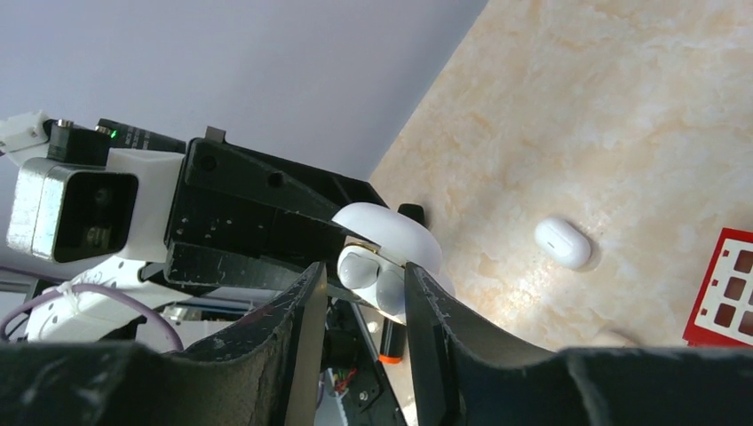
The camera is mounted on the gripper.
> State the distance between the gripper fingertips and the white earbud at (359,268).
The gap is 0.013 m.
